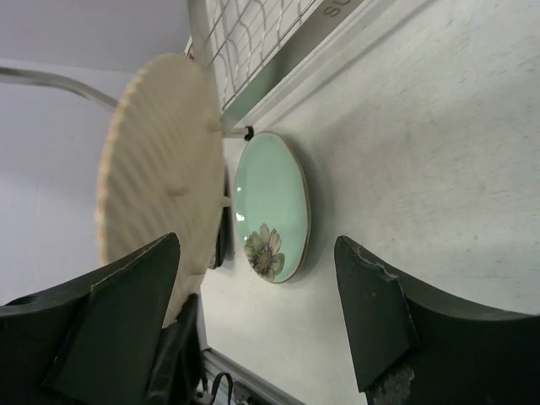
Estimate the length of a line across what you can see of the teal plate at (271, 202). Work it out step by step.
Physical size ≈ 19.3 cm
Edge pixels: (261, 133), (282, 282)
Size in pixels = √((282 − 261)² + (282 − 133)²) = 150 px
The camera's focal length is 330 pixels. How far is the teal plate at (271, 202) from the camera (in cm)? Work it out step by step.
Depth = focal length × physical size ÷ size in pixels = 330 × 19.3 ÷ 150 = 42.5 cm
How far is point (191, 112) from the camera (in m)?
0.213
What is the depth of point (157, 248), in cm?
12.4
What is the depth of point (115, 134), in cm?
15.4
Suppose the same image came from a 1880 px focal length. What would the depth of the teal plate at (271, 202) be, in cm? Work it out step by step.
Depth = focal length × physical size ÷ size in pixels = 1880 × 19.3 ÷ 150 = 241.9 cm
